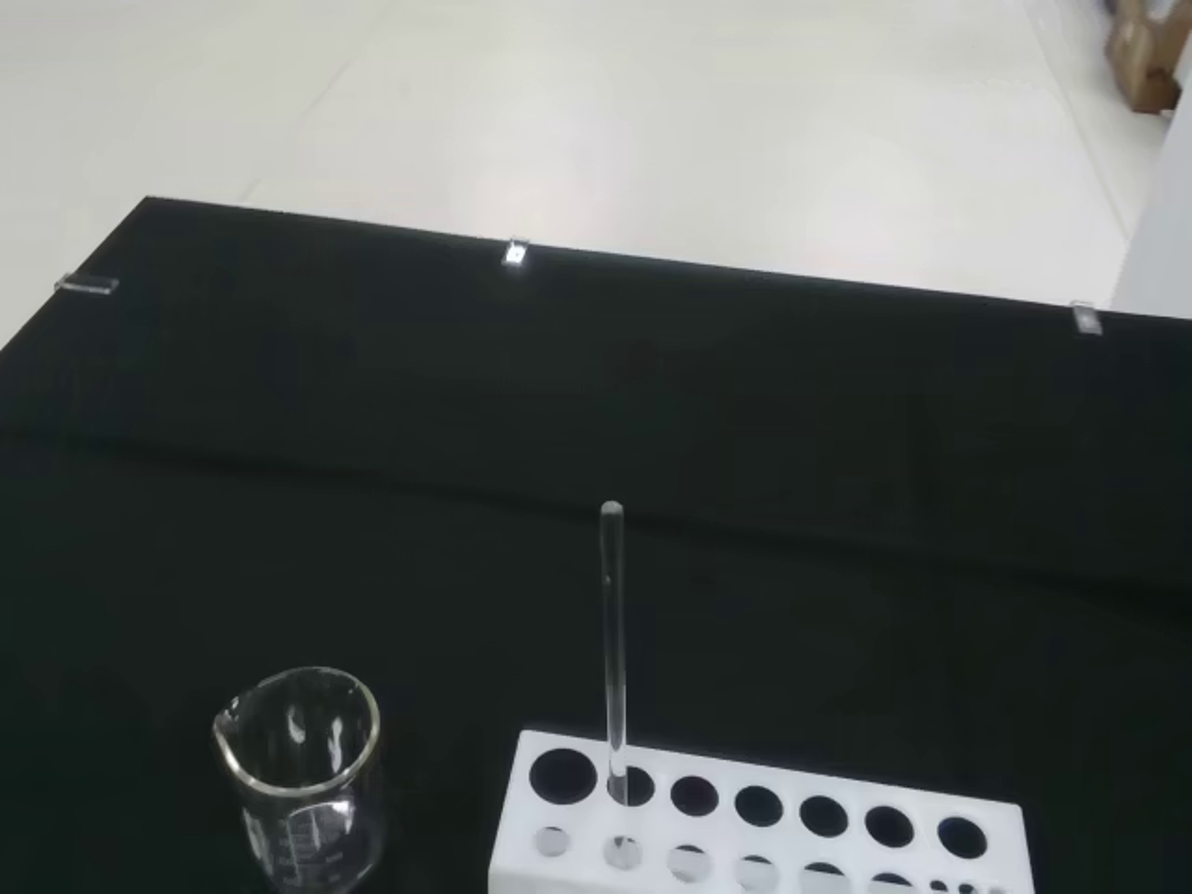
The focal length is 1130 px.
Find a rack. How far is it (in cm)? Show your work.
Position in the image: (757, 837)
Endpoints: (501, 812), (1021, 812)
Size in pixels = 1021 - 501 = 520 px
True size: about 23.1 cm
Depth = focal length * true size / size in pixels = 1130 * 23.1 / 520 = 50.2 cm
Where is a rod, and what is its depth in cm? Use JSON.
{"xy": [611, 641], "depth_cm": 45.6}
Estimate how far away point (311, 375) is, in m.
0.850
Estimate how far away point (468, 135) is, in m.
2.536
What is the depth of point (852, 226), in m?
2.346
